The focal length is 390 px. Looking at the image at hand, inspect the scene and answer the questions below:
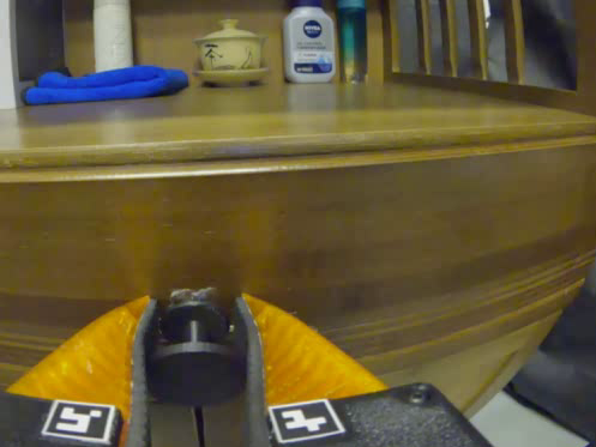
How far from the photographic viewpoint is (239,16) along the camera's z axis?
0.387 meters

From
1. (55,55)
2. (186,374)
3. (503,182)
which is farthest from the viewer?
(55,55)

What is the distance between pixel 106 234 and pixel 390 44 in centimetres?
44.7

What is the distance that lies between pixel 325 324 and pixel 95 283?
3.88 inches

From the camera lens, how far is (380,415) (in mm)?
74

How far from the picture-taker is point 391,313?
0.577ft

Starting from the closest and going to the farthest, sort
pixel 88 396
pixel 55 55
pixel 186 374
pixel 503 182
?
1. pixel 88 396
2. pixel 186 374
3. pixel 503 182
4. pixel 55 55

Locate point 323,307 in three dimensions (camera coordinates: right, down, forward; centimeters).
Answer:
(1.2, 4.2, 16.3)

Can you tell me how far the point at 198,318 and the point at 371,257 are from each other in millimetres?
73

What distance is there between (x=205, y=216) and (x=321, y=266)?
52mm

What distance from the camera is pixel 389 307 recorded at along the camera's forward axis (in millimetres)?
174

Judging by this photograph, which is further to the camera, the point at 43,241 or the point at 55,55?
the point at 55,55

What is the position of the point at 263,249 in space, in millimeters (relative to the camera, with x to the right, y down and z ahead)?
(-13, 11, 145)

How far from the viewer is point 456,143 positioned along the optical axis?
0.505ft

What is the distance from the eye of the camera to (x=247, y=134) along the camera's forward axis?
0.139 metres

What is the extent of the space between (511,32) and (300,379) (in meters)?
0.316

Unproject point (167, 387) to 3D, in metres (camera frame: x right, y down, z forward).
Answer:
(-0.037, 0.063, 0.110)

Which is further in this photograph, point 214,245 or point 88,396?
point 214,245

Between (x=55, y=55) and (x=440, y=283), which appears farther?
(x=55, y=55)

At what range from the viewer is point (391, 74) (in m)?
0.453

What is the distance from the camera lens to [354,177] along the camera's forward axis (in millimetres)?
141

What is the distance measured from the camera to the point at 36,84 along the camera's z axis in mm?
280

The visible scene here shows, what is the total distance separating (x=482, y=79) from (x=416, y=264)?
241 millimetres
